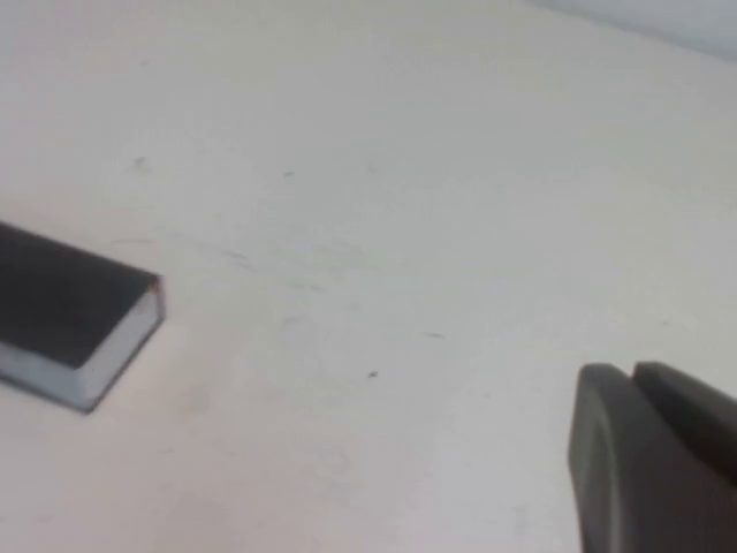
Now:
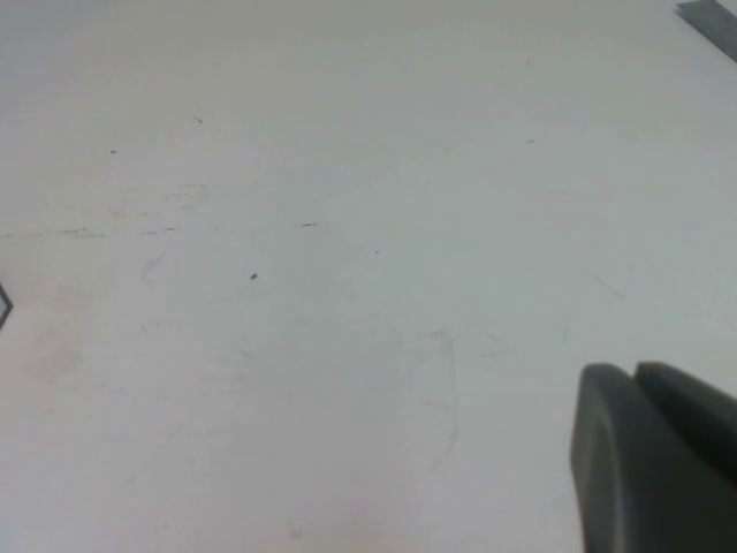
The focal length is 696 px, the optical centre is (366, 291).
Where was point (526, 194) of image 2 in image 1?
hidden
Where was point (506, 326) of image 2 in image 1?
hidden
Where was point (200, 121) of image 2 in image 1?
[369, 172]
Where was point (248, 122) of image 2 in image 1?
[412, 191]
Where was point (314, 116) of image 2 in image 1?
[474, 208]
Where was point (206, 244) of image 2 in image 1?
[343, 319]
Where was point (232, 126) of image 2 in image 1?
[396, 189]
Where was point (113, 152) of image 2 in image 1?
[284, 177]
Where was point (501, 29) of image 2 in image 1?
[679, 172]
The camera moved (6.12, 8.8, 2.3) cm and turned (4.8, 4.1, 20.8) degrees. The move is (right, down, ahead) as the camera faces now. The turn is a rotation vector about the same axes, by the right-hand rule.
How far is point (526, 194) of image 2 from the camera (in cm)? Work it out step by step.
In image 1: hidden, so can't triangulate
Depth by eye ≈ 40.7 cm
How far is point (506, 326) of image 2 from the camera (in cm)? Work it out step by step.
In image 1: hidden, so can't triangulate
Depth by eye ≈ 33.2 cm
